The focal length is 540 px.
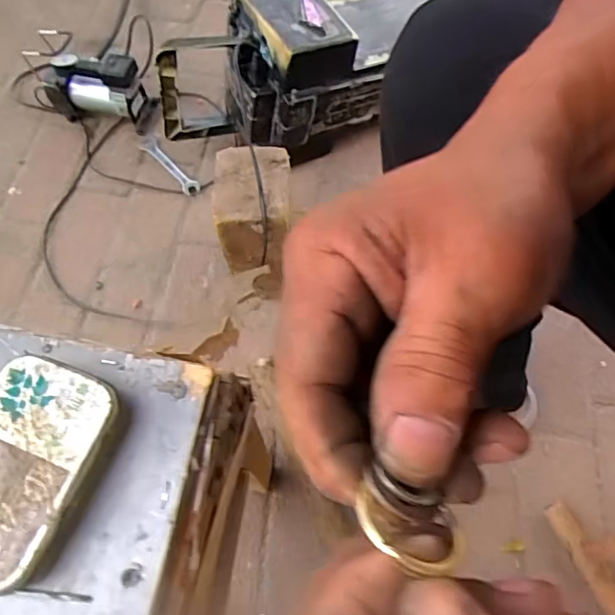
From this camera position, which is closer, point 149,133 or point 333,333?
point 333,333

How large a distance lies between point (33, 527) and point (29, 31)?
107.6 cm

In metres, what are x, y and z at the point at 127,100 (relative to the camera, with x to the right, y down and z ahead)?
(-0.281, -0.324, 0.853)

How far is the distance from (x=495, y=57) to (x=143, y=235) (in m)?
0.600

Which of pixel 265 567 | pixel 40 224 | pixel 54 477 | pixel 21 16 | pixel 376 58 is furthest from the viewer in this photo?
pixel 21 16

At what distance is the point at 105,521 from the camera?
0.252 meters

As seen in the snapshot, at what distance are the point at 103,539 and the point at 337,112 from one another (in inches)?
26.84

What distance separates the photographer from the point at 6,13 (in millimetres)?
1042

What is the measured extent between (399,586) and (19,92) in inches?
41.50

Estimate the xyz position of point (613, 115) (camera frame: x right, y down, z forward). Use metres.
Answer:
(0.119, -0.075, 0.212)

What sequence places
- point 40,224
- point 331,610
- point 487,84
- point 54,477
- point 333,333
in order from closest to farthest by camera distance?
point 331,610 → point 333,333 → point 54,477 → point 487,84 → point 40,224

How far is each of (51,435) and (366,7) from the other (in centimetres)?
80.1

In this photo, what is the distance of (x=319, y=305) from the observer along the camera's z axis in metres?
0.156

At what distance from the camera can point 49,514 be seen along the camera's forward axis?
231 mm

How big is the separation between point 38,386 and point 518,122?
231mm

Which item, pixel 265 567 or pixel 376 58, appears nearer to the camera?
pixel 265 567

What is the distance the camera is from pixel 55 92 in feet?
2.829

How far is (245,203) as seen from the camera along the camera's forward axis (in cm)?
60.7

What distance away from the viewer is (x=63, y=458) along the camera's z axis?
24.0 centimetres

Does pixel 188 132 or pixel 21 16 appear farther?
pixel 21 16

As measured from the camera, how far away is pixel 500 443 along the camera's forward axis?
0.156 metres

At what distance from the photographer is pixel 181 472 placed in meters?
0.258

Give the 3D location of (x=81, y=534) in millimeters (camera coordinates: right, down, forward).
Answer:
(-104, 104, 251)
